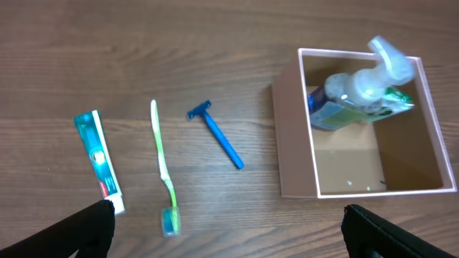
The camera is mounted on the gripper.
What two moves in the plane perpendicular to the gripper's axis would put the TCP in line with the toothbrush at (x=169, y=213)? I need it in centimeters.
To line the gripper up with the toothbrush at (x=169, y=213) in its own frame, it should move 8 cm to the left and 16 cm down.
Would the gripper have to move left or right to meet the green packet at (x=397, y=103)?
Right, I think.
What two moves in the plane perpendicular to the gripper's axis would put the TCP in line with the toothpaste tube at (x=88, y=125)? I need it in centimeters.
Move the gripper 19 cm to the left and 6 cm down.
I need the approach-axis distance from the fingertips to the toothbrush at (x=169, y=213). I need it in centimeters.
About 15 cm, forward only.
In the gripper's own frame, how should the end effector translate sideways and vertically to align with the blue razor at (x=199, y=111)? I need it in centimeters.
To line the gripper up with the blue razor at (x=199, y=111) in its own frame, it should move 5 cm to the left and 6 cm down.
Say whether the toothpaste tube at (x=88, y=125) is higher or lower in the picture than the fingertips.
In the picture, the toothpaste tube at (x=88, y=125) appears higher than the fingertips.
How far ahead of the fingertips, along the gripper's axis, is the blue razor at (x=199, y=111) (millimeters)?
Approximately 254 mm.
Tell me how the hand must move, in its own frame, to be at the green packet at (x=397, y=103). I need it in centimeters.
Using the gripper's own axes, the move from the fingertips to the green packet at (x=397, y=103) is 23 cm to the right, 4 cm down and 23 cm forward.
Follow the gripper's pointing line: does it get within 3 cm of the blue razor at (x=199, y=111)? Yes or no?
no
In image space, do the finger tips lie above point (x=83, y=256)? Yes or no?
Yes.
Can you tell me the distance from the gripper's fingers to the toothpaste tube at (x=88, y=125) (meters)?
Distance is 0.30 m.
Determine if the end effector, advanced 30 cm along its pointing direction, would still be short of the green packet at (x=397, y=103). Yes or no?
no
